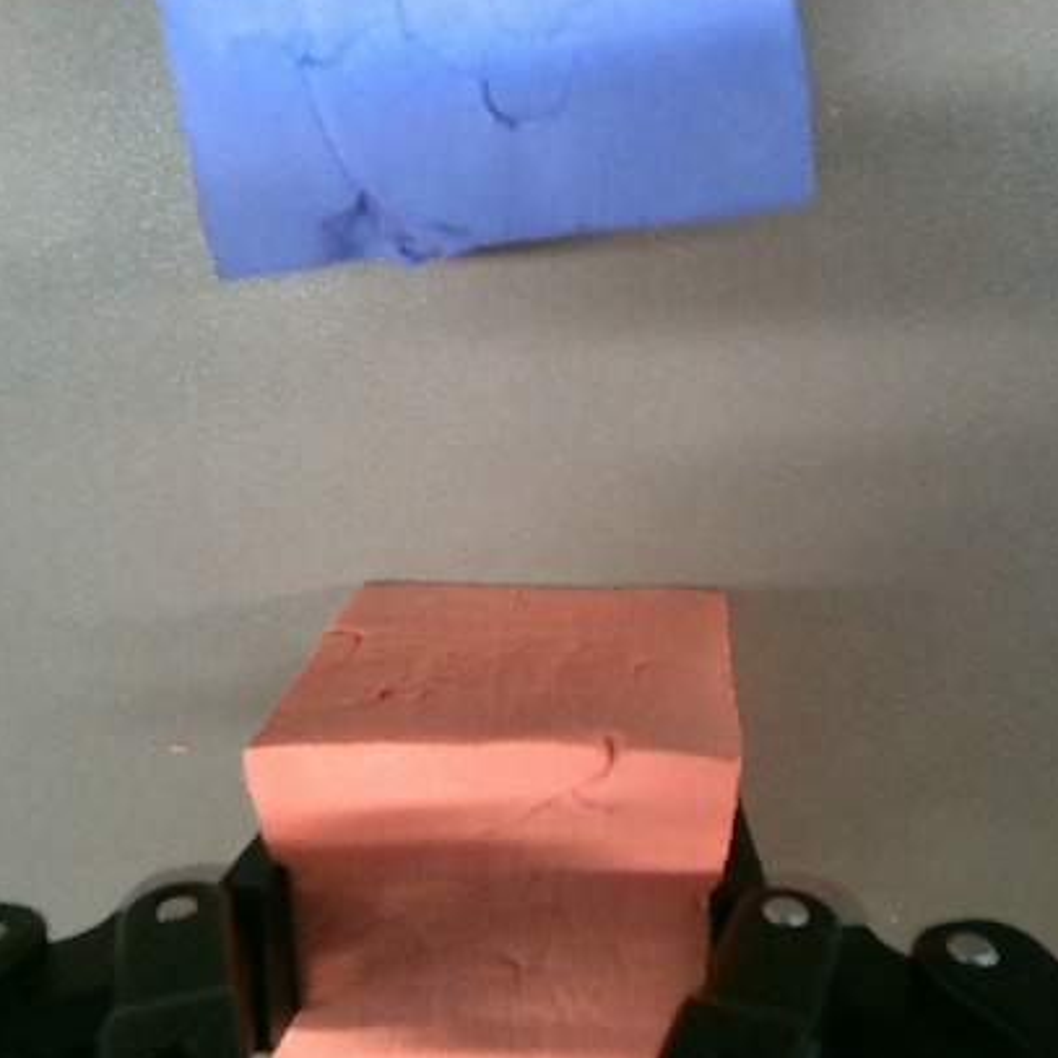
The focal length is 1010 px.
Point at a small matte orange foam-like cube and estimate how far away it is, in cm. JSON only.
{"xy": [495, 770], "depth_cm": 12.5}
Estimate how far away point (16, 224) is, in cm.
16.1
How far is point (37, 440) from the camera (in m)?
0.17
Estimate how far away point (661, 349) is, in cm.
16.1
